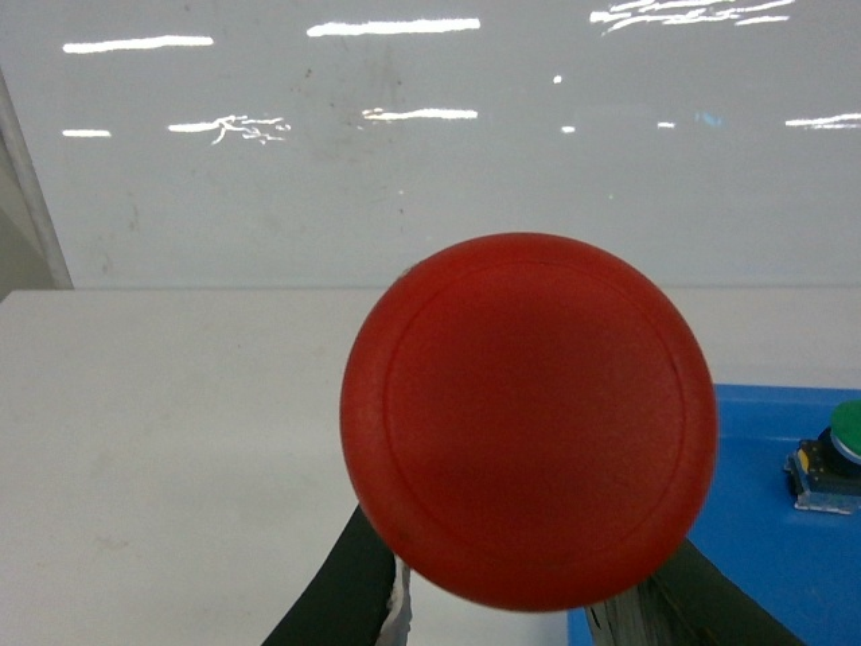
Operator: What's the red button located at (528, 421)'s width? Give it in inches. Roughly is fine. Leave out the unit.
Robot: 2
